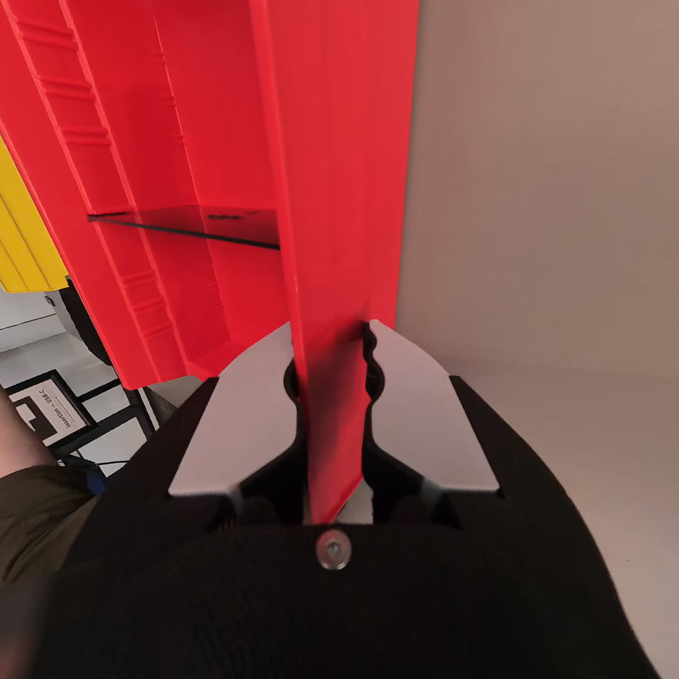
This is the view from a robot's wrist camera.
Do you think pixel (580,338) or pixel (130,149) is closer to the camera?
Pixel (580,338).
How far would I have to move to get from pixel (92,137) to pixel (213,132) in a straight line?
7.3cm.
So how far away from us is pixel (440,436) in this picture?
7.5cm.
